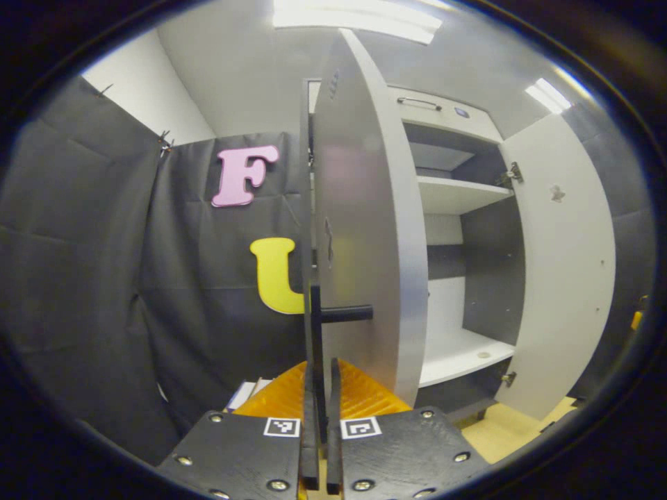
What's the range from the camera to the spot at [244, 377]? About 709 mm.
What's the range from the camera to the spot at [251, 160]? About 846 mm.
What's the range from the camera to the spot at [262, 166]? About 828 mm.
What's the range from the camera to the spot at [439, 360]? About 462 mm.
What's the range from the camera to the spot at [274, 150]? About 847 mm.
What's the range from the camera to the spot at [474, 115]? About 406 mm.
